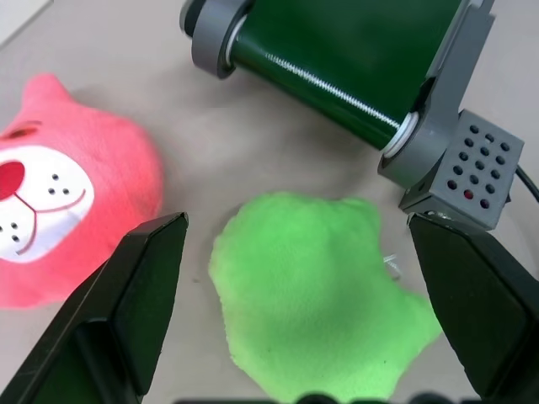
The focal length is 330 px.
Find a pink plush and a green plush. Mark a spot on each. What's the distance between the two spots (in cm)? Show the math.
Pink plush: at (81, 174), depth ≈ 12.7 cm
Green plush: at (318, 320), depth ≈ 12.6 cm
Offset across the image ≈ 10.7 cm
Depth offset = 12.7 - 12.6 = 0.1 cm
Total distance = √(offset across the image² + depth offset²) = √(10.7² + 0.1²) = 10.7 cm
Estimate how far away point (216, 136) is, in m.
0.20
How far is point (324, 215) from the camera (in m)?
0.15
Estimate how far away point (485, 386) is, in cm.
6.9
